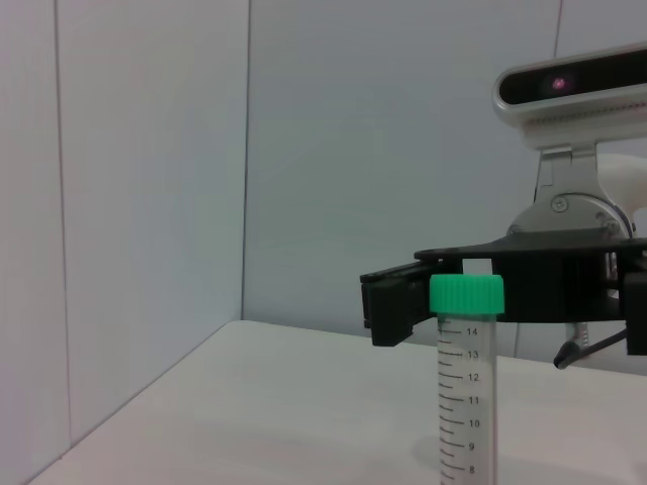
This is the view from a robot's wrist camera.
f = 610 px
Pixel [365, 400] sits six hundred fourteen millimetres from the camera.
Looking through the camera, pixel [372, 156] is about seven hundred fifty-five millimetres away.
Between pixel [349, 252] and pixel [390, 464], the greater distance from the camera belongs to pixel [349, 252].
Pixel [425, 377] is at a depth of six hundred seventy-nine millimetres.
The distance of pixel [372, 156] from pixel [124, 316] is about three hundred fifty-seven millimetres.
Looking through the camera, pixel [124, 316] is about five hundred fifty-six millimetres away.
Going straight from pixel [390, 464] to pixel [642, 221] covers three hundred eighty-five millimetres.
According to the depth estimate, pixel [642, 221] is six hundred sixty-three millimetres from the camera.
